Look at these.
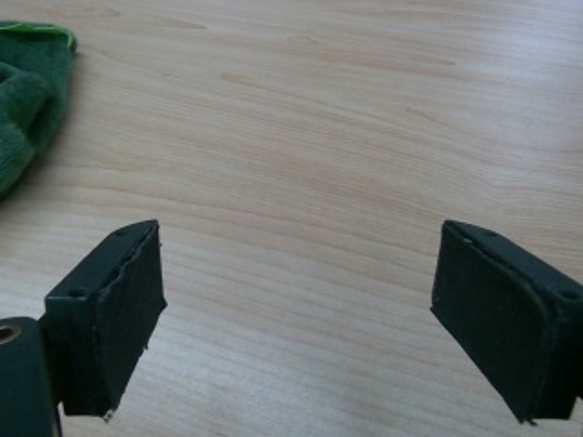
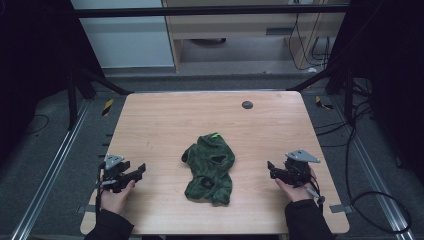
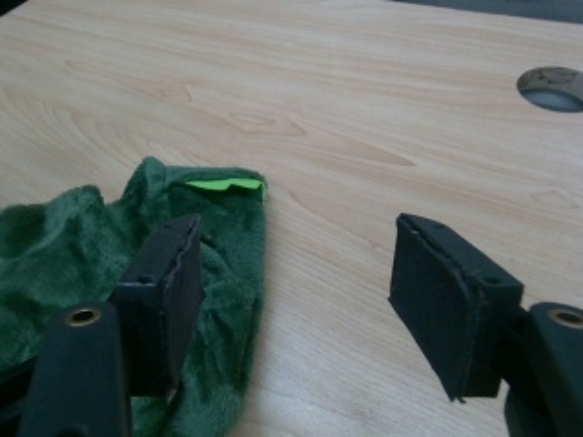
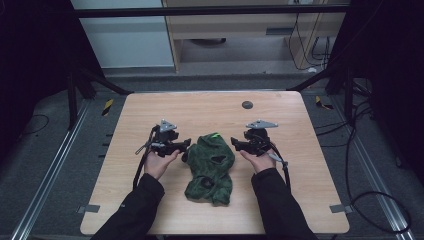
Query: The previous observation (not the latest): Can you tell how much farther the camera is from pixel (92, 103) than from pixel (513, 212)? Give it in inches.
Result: About 3.7 in
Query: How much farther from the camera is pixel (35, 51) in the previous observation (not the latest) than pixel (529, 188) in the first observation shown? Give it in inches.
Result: 6.7 in
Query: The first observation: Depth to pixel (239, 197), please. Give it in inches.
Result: About 7.4 in
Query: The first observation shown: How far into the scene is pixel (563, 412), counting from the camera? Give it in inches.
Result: About 2.8 in
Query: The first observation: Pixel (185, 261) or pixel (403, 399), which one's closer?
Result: Pixel (403, 399)
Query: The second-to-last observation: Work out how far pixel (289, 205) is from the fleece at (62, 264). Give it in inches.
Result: About 4.9 in
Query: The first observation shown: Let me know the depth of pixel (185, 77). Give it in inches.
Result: About 9.7 in
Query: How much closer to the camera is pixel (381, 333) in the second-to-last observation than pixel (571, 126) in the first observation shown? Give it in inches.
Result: 1.9 in
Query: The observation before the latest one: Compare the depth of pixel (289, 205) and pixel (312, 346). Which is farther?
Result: Pixel (289, 205)
